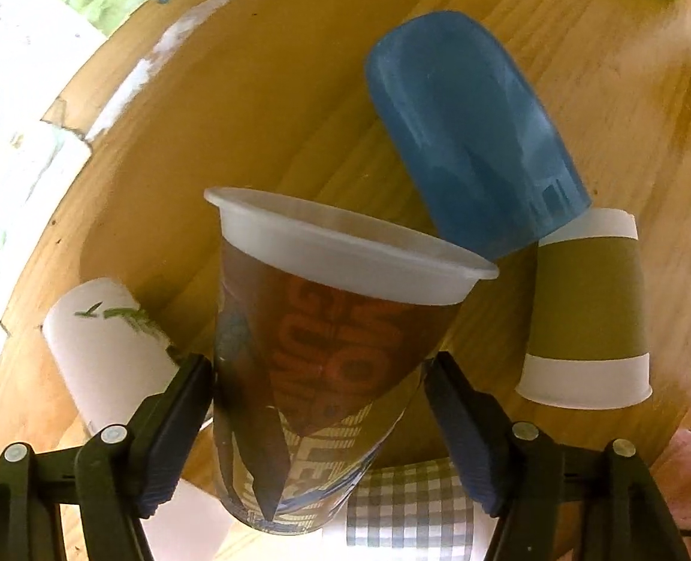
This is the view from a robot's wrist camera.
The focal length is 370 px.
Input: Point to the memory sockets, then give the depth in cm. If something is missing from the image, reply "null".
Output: null
Input: Compute the depth of the desk located at 303,61 in camera coordinates. Tell me briefly. If something is missing from the image, reply "null".
Output: It's roughly 17.2 cm from the lens.
Input: Estimate, in the real 3D scene, the distance from the spot at 567,164 to the checked cup located at 405,510. Tell me briefly. If something is missing from the image, reply "null".
Output: Roughly 15.8 cm in a straight line.
Input: how far away is the spot at 503,69 from the spot at 20,351
Tell me briefly.
Output: 33.2 cm or so.
